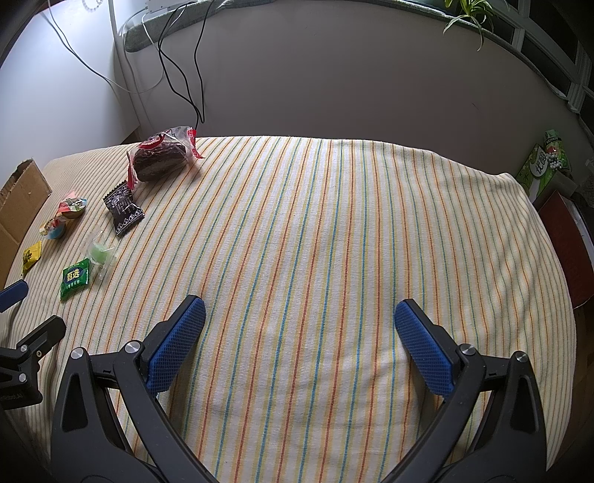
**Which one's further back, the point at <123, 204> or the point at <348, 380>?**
the point at <123, 204>

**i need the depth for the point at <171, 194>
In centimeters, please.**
15.7 cm

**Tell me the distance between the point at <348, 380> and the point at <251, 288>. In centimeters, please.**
6.6 cm

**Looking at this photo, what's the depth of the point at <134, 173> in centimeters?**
14.7 cm

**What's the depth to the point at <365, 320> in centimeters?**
10.3 cm

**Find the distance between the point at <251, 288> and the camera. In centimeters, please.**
11.4 cm

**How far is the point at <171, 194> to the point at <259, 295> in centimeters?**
11.0 cm

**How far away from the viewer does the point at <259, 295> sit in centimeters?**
11.2 cm

